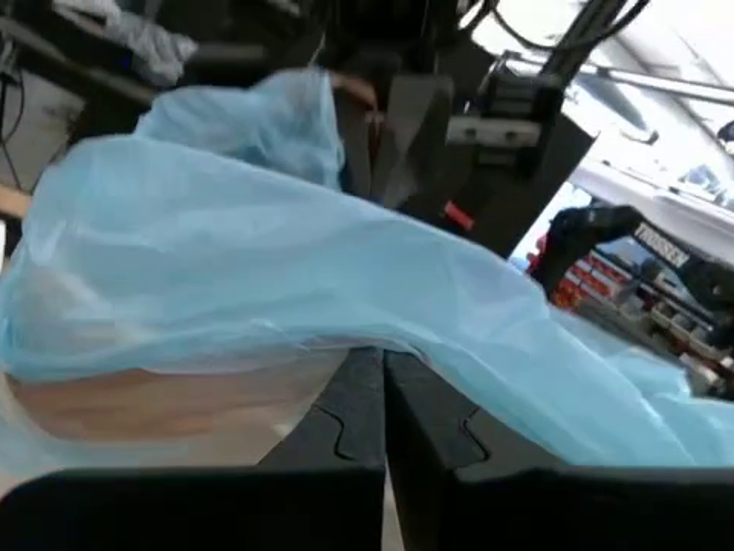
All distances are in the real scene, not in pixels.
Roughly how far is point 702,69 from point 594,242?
3.76 meters

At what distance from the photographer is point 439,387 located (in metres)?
0.08

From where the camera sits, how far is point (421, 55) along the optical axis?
0.26m

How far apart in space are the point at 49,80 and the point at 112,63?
11.0 centimetres

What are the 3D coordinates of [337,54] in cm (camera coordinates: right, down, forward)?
(-1.5, -11.2, 25.0)

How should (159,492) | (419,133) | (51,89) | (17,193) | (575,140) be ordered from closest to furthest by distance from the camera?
(159,492) → (419,133) → (17,193) → (51,89) → (575,140)

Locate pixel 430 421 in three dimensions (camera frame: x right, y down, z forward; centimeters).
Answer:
(0.9, 2.0, 7.0)

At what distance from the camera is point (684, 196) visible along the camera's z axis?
4.14 m

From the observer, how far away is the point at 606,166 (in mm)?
4231

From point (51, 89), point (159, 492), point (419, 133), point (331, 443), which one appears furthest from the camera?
point (51, 89)

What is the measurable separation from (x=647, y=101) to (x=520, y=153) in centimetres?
456.0

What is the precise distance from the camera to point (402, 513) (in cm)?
8.0

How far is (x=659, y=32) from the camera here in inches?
137.96

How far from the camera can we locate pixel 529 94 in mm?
248

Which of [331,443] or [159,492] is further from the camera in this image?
[331,443]

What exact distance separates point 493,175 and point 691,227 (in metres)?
4.65

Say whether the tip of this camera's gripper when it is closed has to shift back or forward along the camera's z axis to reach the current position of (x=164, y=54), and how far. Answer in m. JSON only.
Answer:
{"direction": "forward", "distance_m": 0.789}

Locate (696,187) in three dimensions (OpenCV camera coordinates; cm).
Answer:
(265.8, -70.9, 413.2)

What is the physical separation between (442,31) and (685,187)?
468.0cm

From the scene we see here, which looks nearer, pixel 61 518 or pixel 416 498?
pixel 61 518

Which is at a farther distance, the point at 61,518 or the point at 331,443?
the point at 331,443

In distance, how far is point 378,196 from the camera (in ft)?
0.66

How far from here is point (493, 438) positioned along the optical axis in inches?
2.54

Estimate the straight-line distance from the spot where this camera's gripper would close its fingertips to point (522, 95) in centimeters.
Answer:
19.1

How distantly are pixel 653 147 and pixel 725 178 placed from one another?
59.0 cm

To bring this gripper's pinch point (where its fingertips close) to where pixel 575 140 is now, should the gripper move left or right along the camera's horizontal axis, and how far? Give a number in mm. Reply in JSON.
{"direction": "right", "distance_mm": 1213}

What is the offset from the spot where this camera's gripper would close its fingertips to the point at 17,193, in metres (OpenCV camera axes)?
(-0.500, -0.136, 0.562)
